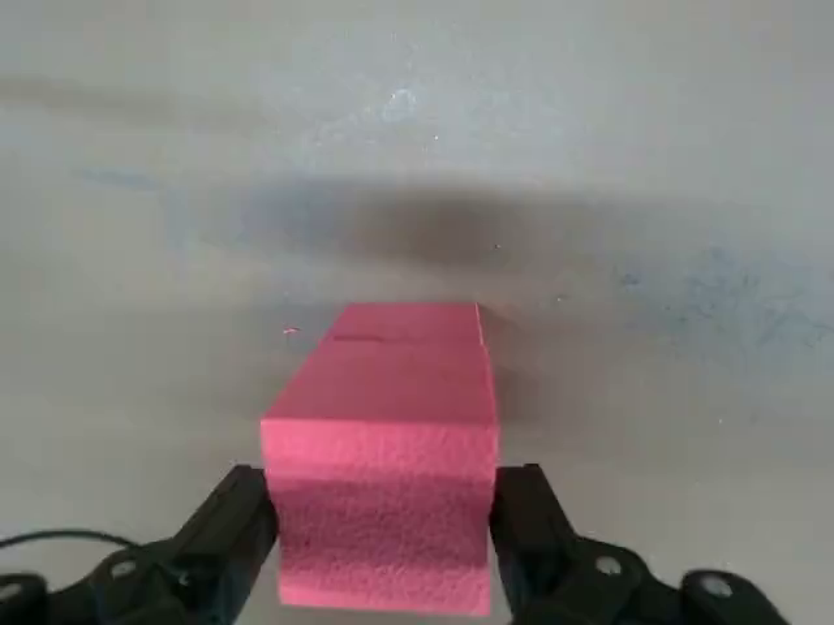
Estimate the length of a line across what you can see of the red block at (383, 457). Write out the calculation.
True size ≈ 5.6 cm
Edge pixels: (264, 454), (496, 460)
Size in pixels = √((496 − 264)² + (460 − 454)²) = 232 px
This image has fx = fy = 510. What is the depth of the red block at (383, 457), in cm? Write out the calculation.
Distance from the camera = focal length × true size ÷ size in pixels = 510 × 5.6 ÷ 232 = 12.3 cm
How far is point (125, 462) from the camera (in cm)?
27.6
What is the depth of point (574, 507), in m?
0.268
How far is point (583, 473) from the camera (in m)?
0.262
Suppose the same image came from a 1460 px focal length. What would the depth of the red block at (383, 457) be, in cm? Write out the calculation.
Distance from the camera = focal length × true size ÷ size in pixels = 1460 × 5.6 ÷ 232 = 35.2 cm
